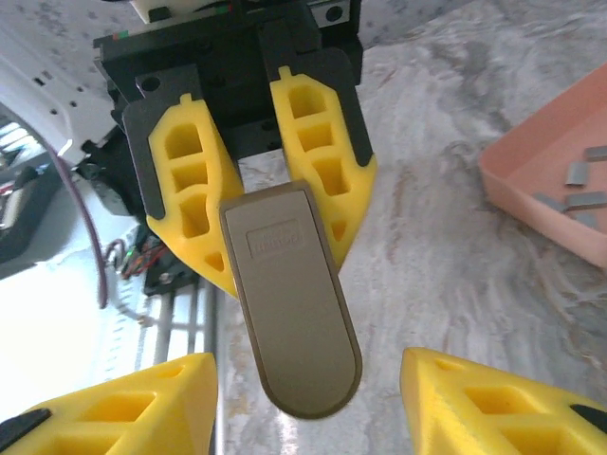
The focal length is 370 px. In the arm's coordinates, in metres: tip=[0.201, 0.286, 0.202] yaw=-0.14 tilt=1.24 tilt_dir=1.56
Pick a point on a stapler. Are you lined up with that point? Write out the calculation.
Stapler: at (289, 294)
Where the gripper would land, going straight down: (308, 368)
Error right in the image ≈ -0.001 m
Error up in the image ≈ 0.016 m
Image right, in the arm's axes = (cos(yaw), sin(yaw)) = (cos(-0.14), sin(-0.14)) = (0.990, -0.140)
Image up, in the arm's axes = (-sin(yaw), cos(yaw)) = (0.140, 0.990)
Move = error right × image right + error up × image up = -0.001 × (0.990, -0.140) + 0.016 × (0.140, 0.990) = (0.001, 0.016) m
Goal = tip + move = (0.201, 0.286) + (0.001, 0.016) = (0.202, 0.302) m
Length of the move = √(0.001² + 0.016²) = 0.016 m
Lined up (within 0.02 m)? 0.016 < 0.02, so yes
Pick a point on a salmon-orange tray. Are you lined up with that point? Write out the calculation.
Salmon-orange tray: at (517, 194)
Where the gripper would land, going straight down: (308, 368)
Error right in the image ≈ 0.120 m
Error up in the image ≈ 0.169 m
Image right, in the arm's axes = (cos(yaw), sin(yaw)) = (cos(-0.14), sin(-0.14)) = (0.990, -0.140)
Image up, in the arm's axes = (-sin(yaw), cos(yaw)) = (0.140, 0.990)
Move = error right × image right + error up × image up = 0.120 × (0.990, -0.140) + 0.169 × (0.140, 0.990) = (0.142, 0.151) m
Goal = tip + move = (0.201, 0.286) + (0.142, 0.151) = (0.343, 0.437) m
Length of the move = √(0.142² + 0.151²) = 0.207 m
Lined up (within 0.02 m)? 0.207 ≥ 0.02, so no
